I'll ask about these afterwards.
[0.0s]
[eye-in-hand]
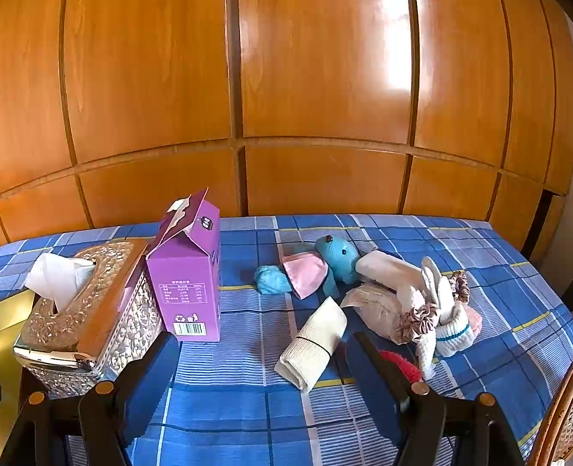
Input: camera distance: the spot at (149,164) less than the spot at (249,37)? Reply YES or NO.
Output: NO
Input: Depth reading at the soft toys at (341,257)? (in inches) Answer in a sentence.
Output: Its depth is about 14 inches.
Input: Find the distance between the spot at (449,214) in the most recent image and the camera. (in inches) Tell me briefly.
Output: Roughly 25 inches from the viewpoint.
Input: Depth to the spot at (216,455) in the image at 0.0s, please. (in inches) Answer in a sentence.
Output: Its depth is about 6 inches.
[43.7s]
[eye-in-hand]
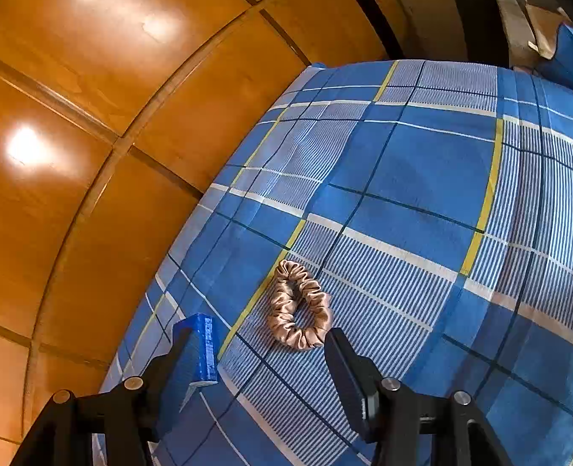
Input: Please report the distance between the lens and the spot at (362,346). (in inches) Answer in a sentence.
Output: The depth is 7 inches.
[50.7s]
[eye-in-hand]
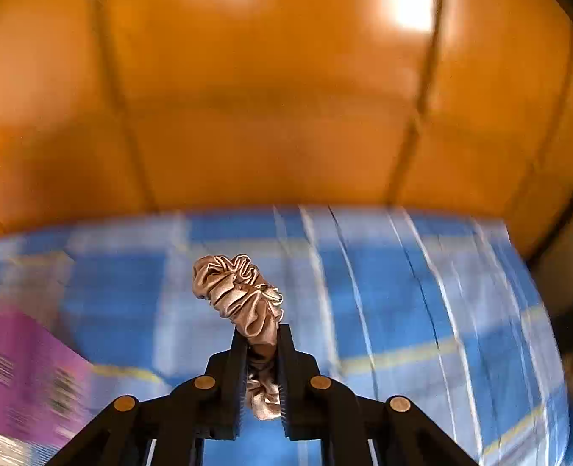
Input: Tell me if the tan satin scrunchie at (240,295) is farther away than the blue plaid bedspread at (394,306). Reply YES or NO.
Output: NO
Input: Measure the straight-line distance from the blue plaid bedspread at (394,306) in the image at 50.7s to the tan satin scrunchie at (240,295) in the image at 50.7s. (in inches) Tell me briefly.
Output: Straight line: 10 inches.
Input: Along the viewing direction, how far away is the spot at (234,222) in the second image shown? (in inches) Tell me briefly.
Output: Somewhere near 13 inches.
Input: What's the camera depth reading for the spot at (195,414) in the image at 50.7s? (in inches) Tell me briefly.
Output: Approximately 2 inches.
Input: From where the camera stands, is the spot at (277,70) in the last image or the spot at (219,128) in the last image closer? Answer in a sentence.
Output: The spot at (277,70) in the last image is nearer.
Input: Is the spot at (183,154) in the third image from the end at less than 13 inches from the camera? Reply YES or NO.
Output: NO
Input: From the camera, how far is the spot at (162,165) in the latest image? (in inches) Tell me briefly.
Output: Approximately 13 inches.
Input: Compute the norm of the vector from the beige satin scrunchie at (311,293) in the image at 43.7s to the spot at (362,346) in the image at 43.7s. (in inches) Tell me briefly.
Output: Just about 2 inches.
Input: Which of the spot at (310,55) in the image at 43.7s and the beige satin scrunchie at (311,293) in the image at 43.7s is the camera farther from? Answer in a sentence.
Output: The spot at (310,55) in the image at 43.7s lies farther out.
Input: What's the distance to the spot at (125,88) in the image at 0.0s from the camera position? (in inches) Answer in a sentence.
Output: It's about 15 inches away.
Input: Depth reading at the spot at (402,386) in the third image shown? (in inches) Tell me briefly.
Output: 9 inches, roughly.
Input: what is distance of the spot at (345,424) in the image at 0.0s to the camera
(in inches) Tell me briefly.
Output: Roughly 7 inches from the viewpoint.
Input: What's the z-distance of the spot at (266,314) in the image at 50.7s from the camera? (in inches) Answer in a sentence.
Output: I'd say 4 inches.
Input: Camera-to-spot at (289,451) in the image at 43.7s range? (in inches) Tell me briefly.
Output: About 6 inches from the camera.
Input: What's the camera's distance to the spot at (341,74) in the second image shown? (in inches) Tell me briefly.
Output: Approximately 14 inches.
